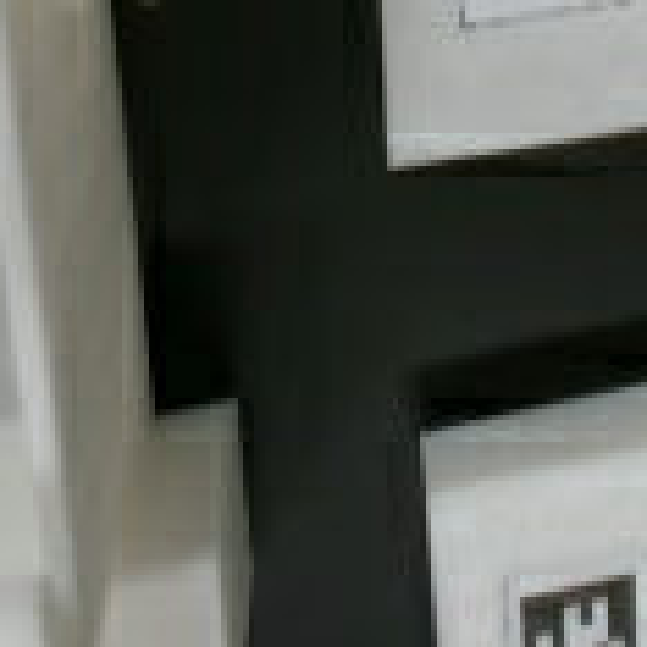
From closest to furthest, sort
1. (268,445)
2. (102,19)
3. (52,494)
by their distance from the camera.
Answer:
(52,494)
(102,19)
(268,445)

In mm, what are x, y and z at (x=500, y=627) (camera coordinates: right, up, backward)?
(31, -30, -155)

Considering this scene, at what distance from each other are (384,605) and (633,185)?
6.4 centimetres

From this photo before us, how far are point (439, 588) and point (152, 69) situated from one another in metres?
0.070

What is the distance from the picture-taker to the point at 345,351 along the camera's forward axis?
158 millimetres

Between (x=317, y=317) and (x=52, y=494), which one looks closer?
(x=52, y=494)

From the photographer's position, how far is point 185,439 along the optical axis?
15.4cm

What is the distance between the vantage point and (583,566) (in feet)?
0.501

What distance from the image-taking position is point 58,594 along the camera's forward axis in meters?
0.117

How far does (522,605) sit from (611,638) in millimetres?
16

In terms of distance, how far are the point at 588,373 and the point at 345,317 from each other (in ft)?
0.147

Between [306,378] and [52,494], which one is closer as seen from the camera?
[52,494]

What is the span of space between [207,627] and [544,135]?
0.220 ft

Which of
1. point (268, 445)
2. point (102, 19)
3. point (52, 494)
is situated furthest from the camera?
point (268, 445)

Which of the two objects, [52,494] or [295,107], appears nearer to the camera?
[52,494]

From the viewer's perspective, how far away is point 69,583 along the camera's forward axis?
0.381 feet

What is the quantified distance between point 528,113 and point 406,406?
4.1cm

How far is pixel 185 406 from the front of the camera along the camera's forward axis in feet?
0.526

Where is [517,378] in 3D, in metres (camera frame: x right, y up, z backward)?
(0.035, -0.006, -0.159)

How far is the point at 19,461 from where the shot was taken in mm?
154

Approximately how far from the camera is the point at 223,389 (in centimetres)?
16.0

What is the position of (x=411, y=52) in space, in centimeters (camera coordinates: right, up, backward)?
(1.4, 2.3, -13.2)

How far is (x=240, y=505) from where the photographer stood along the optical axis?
159 millimetres
